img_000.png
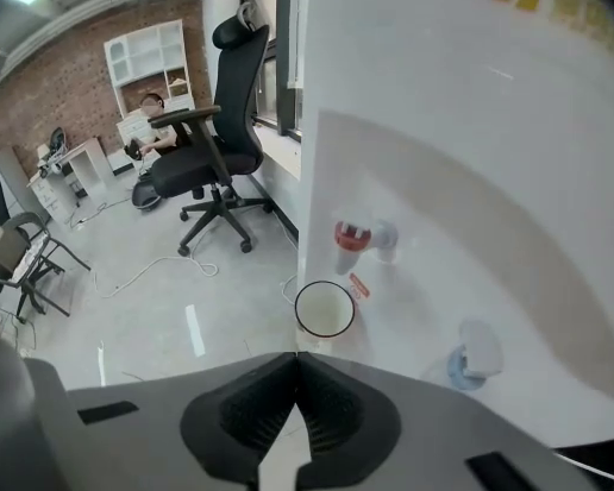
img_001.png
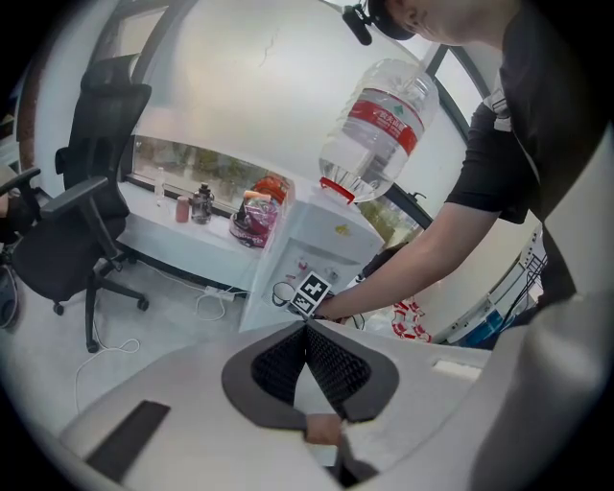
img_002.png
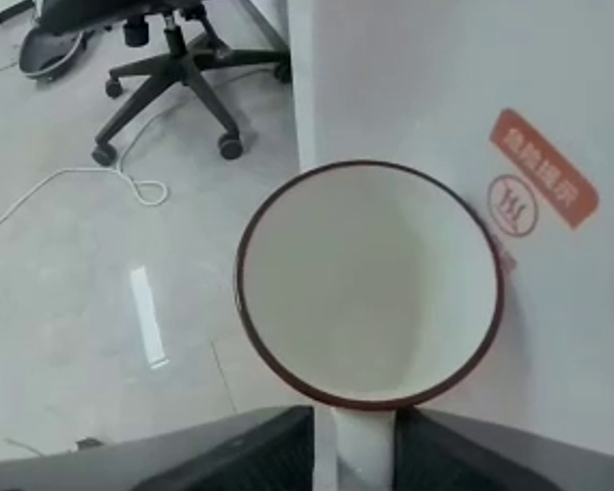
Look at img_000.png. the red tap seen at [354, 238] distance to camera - 12.0 cm.
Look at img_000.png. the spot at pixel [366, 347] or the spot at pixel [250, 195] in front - The spot at pixel [366, 347].
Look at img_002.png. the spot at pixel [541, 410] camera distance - 8.5 cm.
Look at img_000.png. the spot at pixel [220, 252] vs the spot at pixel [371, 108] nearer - The spot at pixel [371, 108].
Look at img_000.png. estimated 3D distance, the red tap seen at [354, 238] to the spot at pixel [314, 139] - 8.8 cm.
